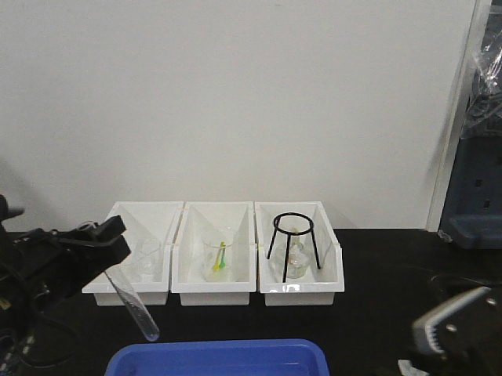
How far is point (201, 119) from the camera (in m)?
0.867
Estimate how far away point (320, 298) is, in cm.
73.5
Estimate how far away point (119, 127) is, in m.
0.873
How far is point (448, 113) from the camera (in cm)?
87.1
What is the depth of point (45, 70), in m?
0.817
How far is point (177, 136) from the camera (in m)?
0.881
